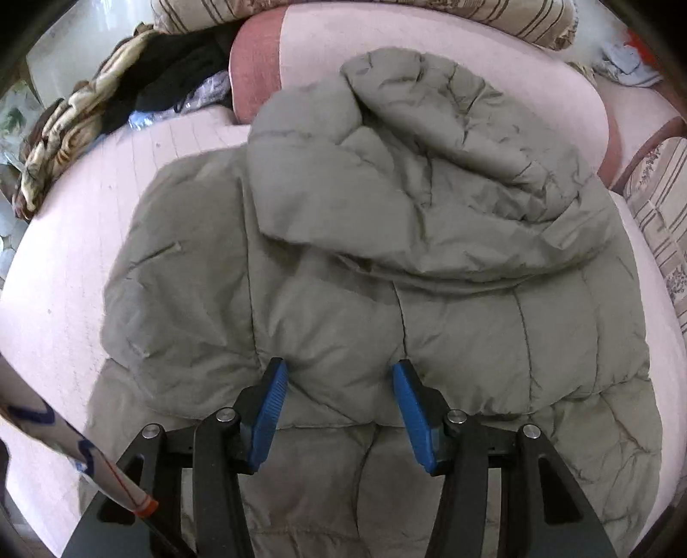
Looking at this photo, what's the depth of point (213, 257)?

Along the camera's viewing axis, point (213, 257) is 12.0 centimeters out.

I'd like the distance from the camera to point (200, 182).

From the lens, point (200, 182) is about 13.8 centimeters away.

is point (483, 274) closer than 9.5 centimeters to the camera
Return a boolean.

False

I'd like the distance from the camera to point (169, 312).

The z-distance from the camera to point (169, 312) is 10.4 centimeters.

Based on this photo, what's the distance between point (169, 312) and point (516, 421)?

Point (169, 312) and point (516, 421) sit about 19.3 centimeters from each other.

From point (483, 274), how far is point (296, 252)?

The estimated distance from point (296, 252) to point (483, 274) is 9.7 centimeters.

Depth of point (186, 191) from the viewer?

Point (186, 191) sits 13.1 centimeters from the camera.

